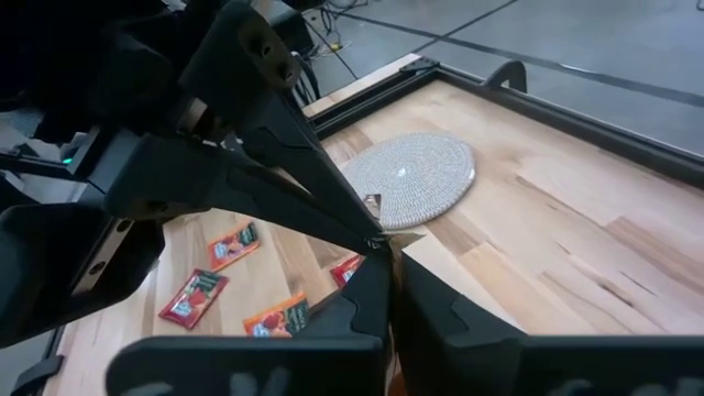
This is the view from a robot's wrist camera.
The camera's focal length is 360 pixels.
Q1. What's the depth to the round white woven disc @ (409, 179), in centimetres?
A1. 48.1 centimetres.

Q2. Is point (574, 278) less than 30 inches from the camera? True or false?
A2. True.

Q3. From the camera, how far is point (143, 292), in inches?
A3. 19.7 inches.

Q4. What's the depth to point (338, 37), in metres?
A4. 3.823 metres.

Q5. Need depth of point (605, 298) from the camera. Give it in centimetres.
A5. 29.6 centimetres.

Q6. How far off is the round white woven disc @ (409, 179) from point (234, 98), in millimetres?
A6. 389 millimetres.

